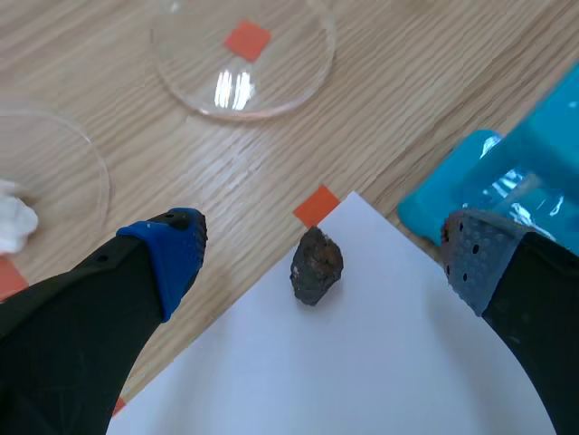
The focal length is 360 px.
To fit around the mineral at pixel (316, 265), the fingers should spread 0.022 meters.
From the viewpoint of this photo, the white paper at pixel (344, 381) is 0.131 meters away.
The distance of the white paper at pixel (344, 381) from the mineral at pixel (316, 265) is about 0.046 meters.
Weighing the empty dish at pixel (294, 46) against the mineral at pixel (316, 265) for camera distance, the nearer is the mineral.
